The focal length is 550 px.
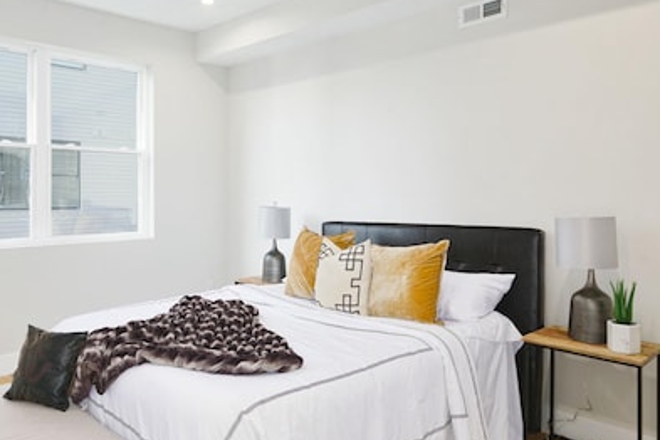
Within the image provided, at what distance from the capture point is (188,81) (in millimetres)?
4812

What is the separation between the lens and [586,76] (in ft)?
9.98

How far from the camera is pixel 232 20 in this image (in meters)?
4.44

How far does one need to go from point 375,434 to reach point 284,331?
2.38 ft

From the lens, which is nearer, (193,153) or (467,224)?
(467,224)

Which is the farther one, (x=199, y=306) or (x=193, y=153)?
(x=193, y=153)

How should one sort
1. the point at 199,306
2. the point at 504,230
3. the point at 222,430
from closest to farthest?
the point at 222,430 → the point at 199,306 → the point at 504,230

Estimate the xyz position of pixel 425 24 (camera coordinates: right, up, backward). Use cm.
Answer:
(61, 128, -367)

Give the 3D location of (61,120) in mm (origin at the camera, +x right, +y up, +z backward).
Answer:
(-2105, 783, -4073)

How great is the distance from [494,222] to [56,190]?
318cm

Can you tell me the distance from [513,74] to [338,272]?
1.54 metres

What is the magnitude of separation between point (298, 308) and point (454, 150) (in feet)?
4.68

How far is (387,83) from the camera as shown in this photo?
3.89m

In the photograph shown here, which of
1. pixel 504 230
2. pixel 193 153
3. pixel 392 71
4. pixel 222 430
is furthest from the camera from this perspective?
pixel 193 153

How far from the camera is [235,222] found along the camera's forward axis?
16.6ft

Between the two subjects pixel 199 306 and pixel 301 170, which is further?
pixel 301 170

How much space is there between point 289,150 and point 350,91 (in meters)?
0.76

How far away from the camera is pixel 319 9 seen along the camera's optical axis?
12.3ft

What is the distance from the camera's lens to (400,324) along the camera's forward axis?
2.69 meters

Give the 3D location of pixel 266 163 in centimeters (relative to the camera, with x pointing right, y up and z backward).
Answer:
(-57, 49, -476)

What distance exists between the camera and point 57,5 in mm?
3915

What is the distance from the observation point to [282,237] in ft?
14.1

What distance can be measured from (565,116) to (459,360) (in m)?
1.51
